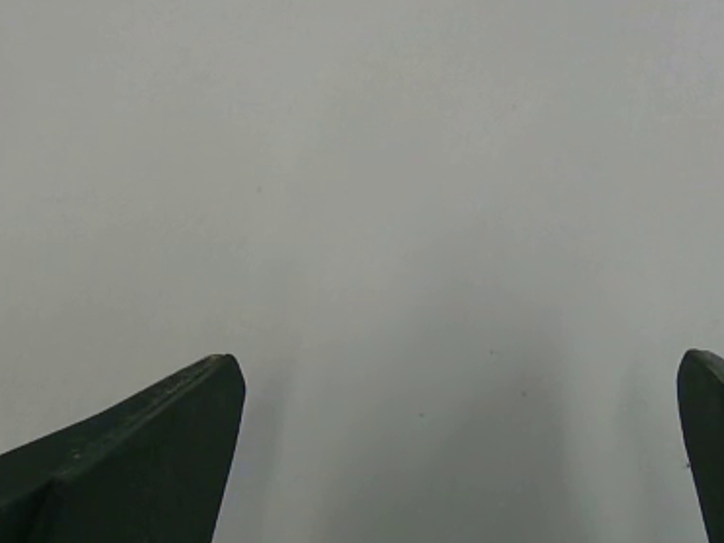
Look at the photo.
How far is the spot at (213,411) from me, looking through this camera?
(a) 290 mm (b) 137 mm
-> b
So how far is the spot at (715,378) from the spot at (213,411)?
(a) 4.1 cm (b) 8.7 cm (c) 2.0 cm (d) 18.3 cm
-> b
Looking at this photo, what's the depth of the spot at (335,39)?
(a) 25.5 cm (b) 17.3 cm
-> a
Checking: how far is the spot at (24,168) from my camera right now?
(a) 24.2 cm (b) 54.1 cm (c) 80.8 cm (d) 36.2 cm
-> a
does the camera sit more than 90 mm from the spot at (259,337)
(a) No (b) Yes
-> b
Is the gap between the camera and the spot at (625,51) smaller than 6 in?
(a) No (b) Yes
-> a
